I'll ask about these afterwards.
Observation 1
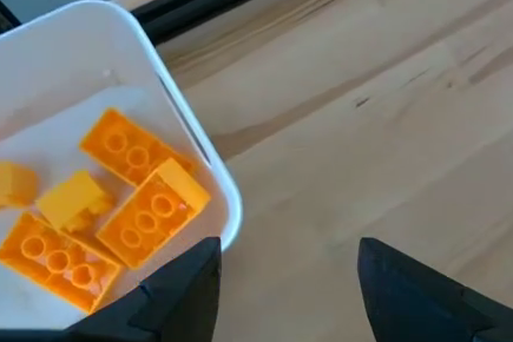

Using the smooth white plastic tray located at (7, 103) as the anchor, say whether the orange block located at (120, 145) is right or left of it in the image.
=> Right.
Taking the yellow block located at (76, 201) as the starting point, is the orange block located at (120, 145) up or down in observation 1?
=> Up.
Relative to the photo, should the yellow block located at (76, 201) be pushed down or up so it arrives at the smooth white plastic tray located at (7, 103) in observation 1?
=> Up.
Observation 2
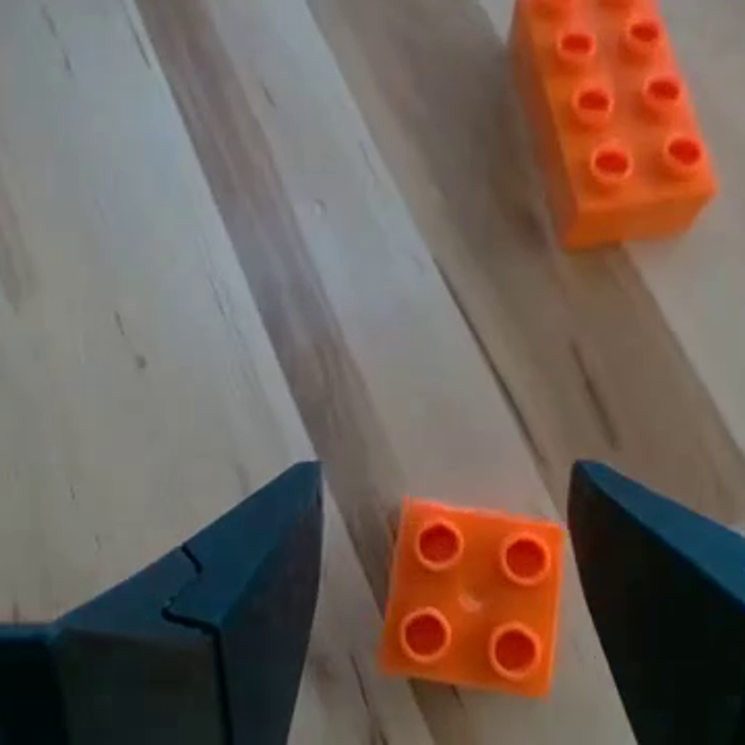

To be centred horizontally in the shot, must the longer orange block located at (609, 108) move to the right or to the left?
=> Left.
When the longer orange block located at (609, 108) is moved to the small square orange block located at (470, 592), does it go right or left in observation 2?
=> Left.
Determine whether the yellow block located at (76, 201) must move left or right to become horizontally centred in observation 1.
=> Right.
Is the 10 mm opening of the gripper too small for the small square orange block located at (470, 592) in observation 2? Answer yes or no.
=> Yes.
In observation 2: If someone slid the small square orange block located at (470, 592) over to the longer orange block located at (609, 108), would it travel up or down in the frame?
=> Up.
